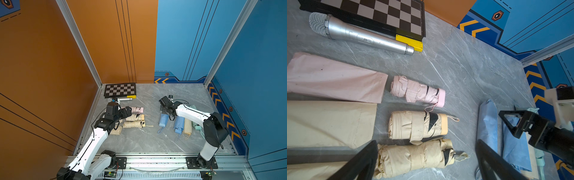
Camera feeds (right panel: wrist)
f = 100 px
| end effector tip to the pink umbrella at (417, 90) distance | 18 cm |
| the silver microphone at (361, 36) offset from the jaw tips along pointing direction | 22 cm |
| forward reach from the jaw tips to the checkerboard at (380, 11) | 29 cm |
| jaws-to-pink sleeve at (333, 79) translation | left: 20 cm, then up: 1 cm, then forward: 14 cm |
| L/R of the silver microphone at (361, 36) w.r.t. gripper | left |
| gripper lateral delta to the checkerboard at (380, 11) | left: 14 cm |
